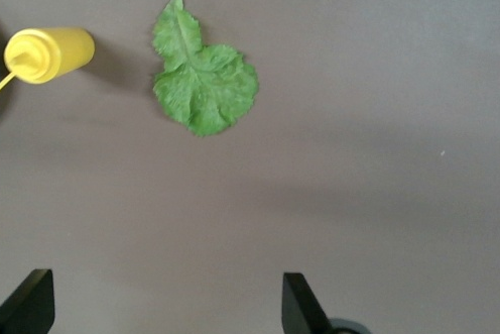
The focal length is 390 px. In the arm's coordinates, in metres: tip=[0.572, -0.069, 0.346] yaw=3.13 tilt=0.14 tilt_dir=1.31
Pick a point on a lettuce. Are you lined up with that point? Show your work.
Lettuce: at (203, 80)
Where the gripper would land: (194, 119)
Offset right in the image ≈ 0.010 m
Offset up in the image ≈ 0.049 m
Image right, in the arm's axes = (cos(yaw), sin(yaw)) = (cos(3.13), sin(3.13)) = (-1.000, 0.012)
Image up, in the arm's axes = (-sin(yaw), cos(yaw)) = (-0.012, -1.000)
Move = offset right × image right + offset up × image up = 0.010 × (-1.000, 0.012) + 0.049 × (-0.012, -1.000) = (-0.011, -0.049) m
Target = tip + move = (0.572, -0.069) + (-0.011, -0.049) = (0.561, -0.118) m
Length of the move = √((-0.011)² + (-0.049)²) = 0.050 m
Lined up (within 0.02 m)? 0.050 ≥ 0.02, so no
